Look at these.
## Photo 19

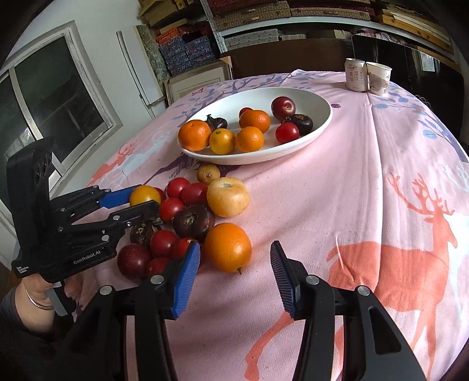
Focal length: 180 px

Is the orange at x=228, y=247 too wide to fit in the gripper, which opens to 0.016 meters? Yes
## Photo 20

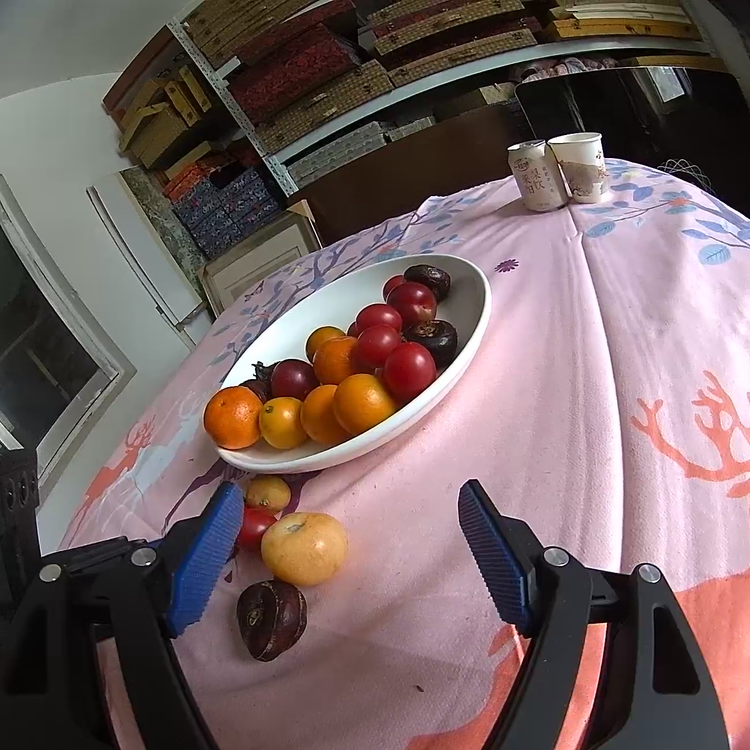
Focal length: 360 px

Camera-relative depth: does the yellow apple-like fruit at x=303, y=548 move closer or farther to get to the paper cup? Farther
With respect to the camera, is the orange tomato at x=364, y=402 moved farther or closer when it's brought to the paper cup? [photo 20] Farther
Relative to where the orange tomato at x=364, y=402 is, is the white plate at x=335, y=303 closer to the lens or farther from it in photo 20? Farther
